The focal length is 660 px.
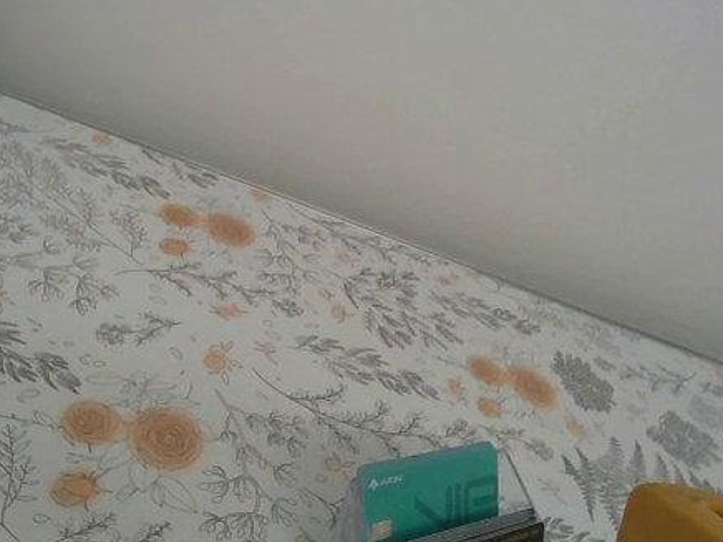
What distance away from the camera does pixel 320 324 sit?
1.535ft

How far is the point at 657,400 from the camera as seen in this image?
1.911 feet

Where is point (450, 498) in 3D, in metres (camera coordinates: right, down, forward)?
(0.042, 0.111, 0.322)

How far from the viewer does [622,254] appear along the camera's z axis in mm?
684

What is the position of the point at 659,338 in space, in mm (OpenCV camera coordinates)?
(292, 68, 678)

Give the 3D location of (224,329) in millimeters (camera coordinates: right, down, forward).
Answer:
(-91, 38, 424)

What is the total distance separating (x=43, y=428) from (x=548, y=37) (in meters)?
0.479

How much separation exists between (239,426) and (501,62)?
1.247ft

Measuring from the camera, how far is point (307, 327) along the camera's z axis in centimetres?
46.1

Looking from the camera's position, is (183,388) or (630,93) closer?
(183,388)

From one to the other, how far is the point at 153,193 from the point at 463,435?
0.293m

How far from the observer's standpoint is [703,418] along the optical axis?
592 millimetres

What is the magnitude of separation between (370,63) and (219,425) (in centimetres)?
34.6

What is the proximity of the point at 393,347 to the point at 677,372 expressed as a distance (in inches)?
12.14

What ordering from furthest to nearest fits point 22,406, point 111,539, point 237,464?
1. point 237,464
2. point 22,406
3. point 111,539

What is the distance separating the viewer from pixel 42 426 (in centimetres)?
31.6

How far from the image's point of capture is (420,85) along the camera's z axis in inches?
22.79

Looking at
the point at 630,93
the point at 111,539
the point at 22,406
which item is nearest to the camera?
the point at 111,539

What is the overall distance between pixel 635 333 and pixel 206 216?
427mm

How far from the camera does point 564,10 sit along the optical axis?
541 millimetres

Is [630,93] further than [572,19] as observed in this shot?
Yes

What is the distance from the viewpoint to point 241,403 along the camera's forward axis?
38.3 centimetres
